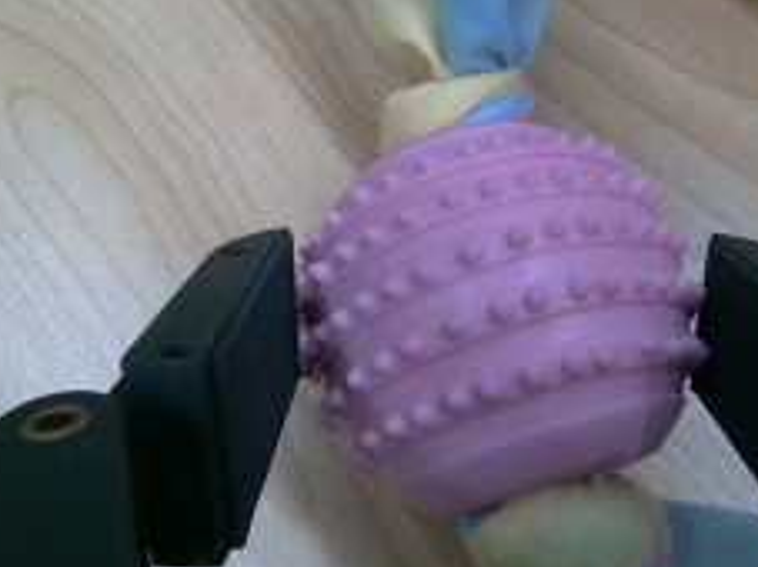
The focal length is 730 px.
1. Test: the pink studded rubber ball at (495, 298) width greater than 3 cm?
yes
